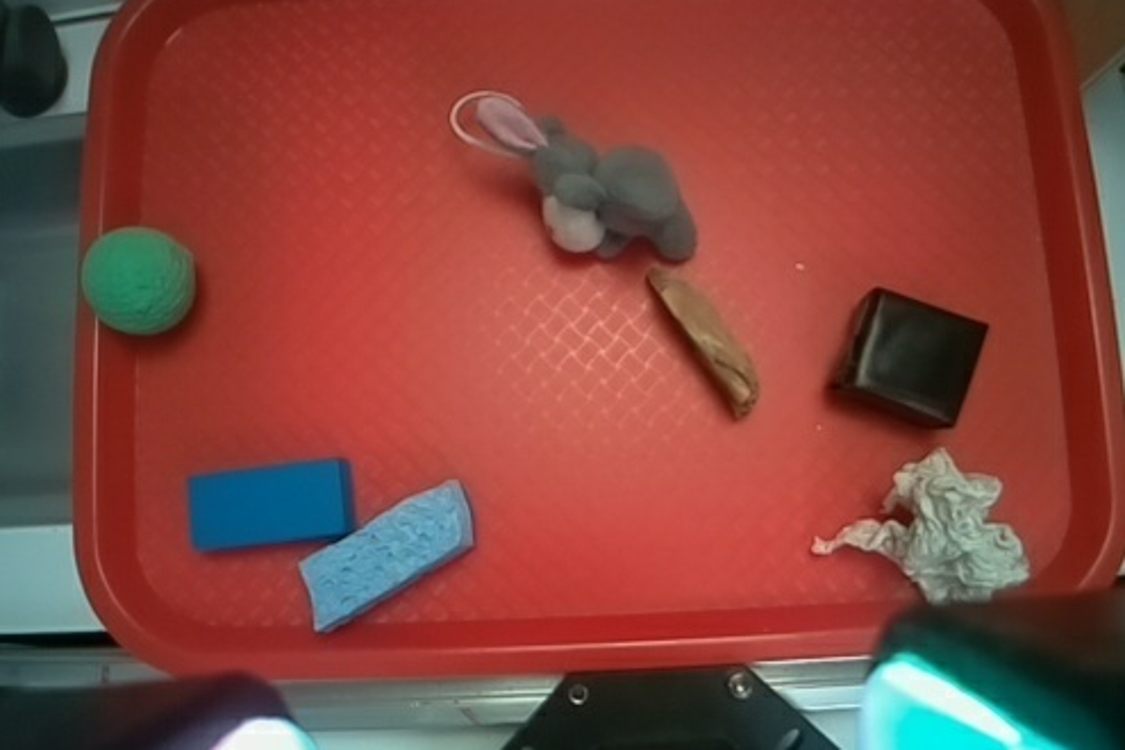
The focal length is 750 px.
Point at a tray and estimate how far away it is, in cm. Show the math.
Position in the image: (592, 35)
Edges: (78, 316), (1105, 278)
Apparent size = sqrt((1105 - 78)^2 + (316 - 278)^2) = 1028 px
Physical size ≈ 40.7 cm
Depth = focal length * physical size / apparent size = 750 * 40.7 / 1028 = 29.7 cm
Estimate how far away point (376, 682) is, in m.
0.286
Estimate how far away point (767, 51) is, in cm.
30.9
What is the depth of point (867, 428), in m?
0.294
